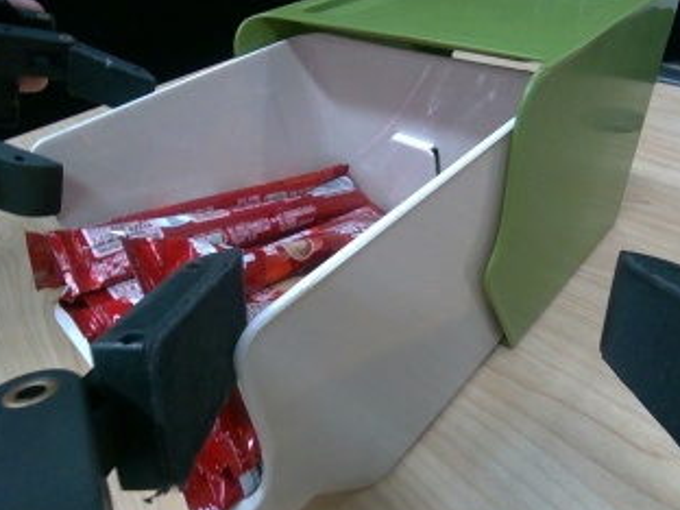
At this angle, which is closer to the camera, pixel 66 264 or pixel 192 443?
pixel 192 443

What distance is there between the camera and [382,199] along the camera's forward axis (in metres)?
0.239

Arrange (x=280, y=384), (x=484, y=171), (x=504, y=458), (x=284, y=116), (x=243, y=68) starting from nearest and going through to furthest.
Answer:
(x=280, y=384) → (x=484, y=171) → (x=504, y=458) → (x=243, y=68) → (x=284, y=116)

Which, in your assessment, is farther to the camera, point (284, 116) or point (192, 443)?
point (284, 116)

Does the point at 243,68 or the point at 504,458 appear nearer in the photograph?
the point at 504,458

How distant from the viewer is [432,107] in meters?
0.199

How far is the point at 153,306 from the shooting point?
0.071 m

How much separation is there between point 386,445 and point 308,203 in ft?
0.374

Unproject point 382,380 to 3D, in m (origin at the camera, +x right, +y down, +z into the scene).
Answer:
(0.012, 0.035, 0.134)

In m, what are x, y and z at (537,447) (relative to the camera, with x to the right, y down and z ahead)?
(0.076, 0.074, 0.175)

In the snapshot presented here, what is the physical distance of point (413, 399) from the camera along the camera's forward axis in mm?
164

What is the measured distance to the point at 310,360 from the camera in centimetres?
9.6

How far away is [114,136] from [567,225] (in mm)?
186

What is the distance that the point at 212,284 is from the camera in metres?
0.078

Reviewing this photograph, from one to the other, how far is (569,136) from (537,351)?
0.327ft

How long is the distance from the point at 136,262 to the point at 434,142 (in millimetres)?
130

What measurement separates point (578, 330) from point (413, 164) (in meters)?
0.110

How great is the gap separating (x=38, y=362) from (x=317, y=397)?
208 mm

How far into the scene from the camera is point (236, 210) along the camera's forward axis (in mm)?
212

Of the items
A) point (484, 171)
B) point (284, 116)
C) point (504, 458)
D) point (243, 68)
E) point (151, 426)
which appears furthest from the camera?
point (284, 116)

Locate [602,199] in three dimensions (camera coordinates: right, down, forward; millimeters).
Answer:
(128, -27, 221)

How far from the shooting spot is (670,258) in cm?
24.0

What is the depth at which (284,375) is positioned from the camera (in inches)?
3.65
